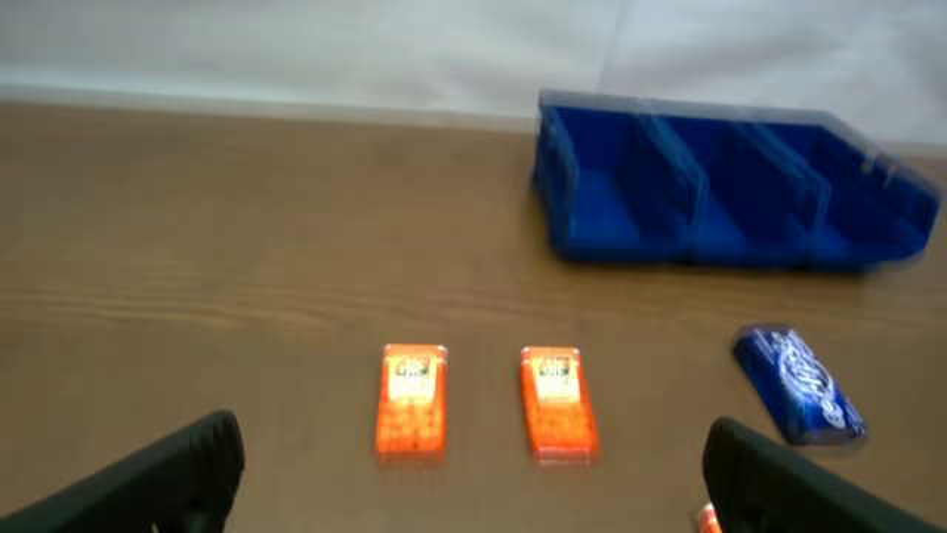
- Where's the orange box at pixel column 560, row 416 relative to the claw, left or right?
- right
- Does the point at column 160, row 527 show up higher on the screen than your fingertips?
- no
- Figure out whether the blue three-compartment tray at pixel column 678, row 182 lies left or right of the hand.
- right
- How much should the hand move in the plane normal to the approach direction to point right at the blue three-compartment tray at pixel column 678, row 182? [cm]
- 14.8 cm right, 3.3 cm down
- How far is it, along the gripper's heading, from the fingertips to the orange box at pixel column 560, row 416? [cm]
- approximately 14.2 cm
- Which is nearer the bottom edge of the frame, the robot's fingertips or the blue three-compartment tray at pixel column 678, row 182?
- the robot's fingertips
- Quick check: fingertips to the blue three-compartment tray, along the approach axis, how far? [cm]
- approximately 30.0 cm
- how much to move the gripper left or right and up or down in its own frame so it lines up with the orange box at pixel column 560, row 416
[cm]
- 4.7 cm right, 12.7 cm down
